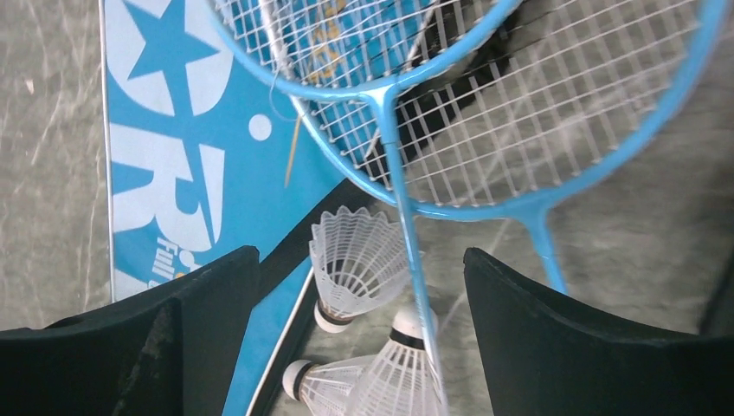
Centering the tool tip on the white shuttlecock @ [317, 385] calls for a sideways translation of 3.0 cm to the left.
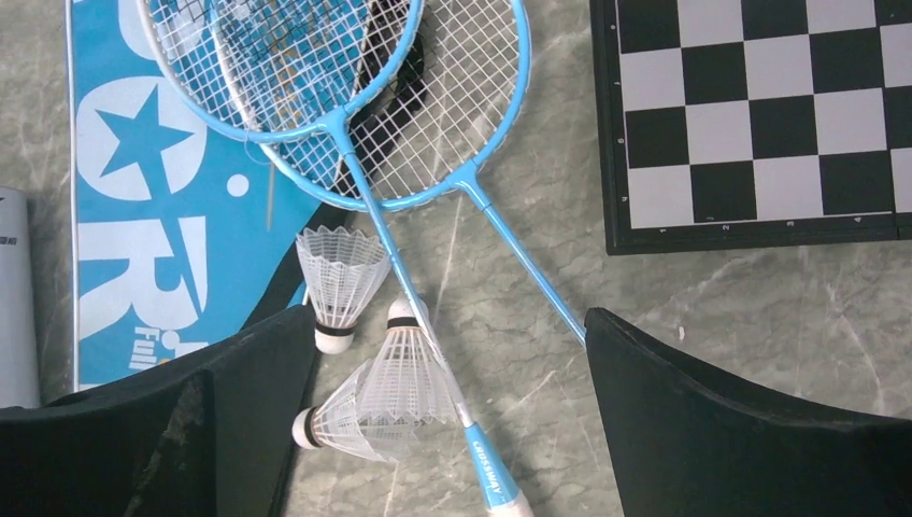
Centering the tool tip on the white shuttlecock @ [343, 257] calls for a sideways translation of 7.0 cm to the left.
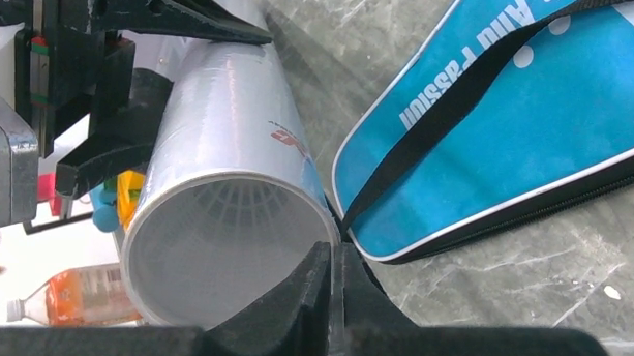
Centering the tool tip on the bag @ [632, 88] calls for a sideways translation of 13.4 cm to the right.
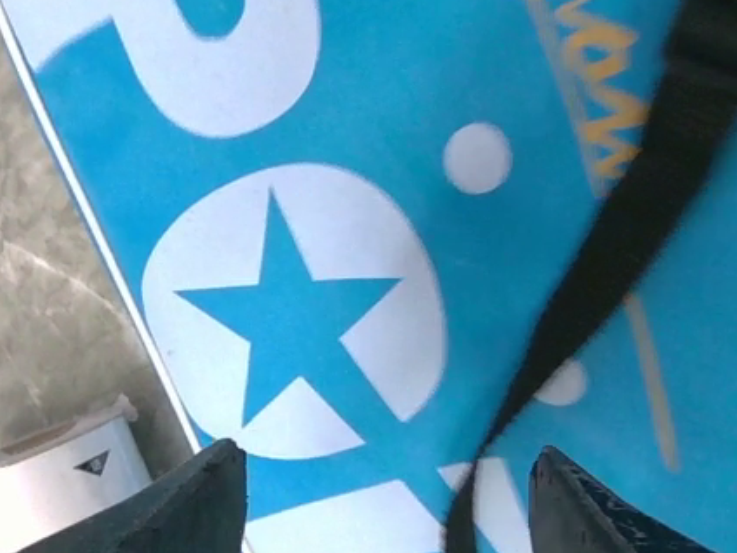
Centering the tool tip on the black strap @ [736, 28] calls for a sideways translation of 6.9 cm to the right.
